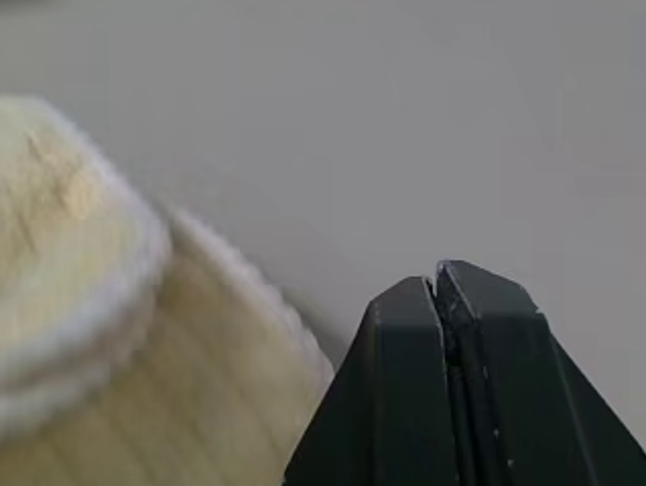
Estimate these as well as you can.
Operator: How far is point (198, 401) located from point (565, 458)? Give it in millimeters. A rough figure will do.
Robot: Around 113 mm.
Operator: How far is point (437, 456) located from point (360, 474)? Give it in millimeters. A rough figure will do.
Robot: Around 6 mm.
Operator: How far is point (399, 428) located from point (175, 448)? Give it in millimeters. A rough figure will do.
Robot: Around 100 mm.
Operator: farther from camera: point (573, 440) or point (175, 448)?
Robot: Point (175, 448).
Operator: Which is nearer to the camera, would you say: point (198, 401) or point (437, 456)?
Robot: Point (437, 456).
